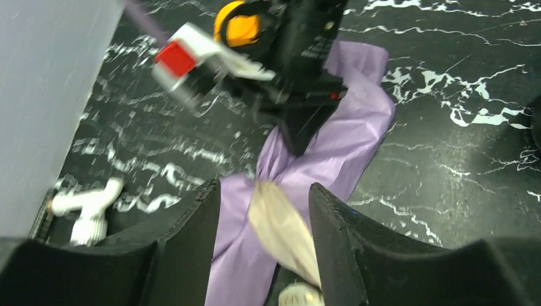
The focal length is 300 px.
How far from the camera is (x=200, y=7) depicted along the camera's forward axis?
1.415 ft

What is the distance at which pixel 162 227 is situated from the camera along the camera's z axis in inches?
3.37

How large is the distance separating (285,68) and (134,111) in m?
0.28

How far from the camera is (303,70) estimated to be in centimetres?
23.6

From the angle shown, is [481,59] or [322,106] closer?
[322,106]

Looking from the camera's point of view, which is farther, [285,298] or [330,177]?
[285,298]

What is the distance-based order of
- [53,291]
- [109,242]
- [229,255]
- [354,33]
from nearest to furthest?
[53,291] < [109,242] < [229,255] < [354,33]

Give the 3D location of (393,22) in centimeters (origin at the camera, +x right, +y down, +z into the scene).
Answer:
(14.8, -15.6, 35.2)

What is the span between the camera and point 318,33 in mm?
223

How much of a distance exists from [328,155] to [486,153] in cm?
16.0

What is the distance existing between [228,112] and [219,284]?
205 mm

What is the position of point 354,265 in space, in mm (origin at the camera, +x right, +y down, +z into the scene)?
(22, 29, 76)

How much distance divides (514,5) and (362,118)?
0.21m

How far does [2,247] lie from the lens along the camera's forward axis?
0.107 feet

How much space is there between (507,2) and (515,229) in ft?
0.80

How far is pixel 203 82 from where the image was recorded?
198 mm

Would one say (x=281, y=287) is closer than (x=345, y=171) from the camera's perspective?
No

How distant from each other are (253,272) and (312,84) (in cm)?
18.5

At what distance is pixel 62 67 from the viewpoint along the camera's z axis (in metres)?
0.40

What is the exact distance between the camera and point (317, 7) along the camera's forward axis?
0.21 m

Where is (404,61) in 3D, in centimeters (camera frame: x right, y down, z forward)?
(15.4, -10.6, 33.8)

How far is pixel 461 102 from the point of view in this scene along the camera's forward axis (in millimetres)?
313

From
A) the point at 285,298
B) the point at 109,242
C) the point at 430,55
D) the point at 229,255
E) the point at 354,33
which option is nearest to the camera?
the point at 109,242
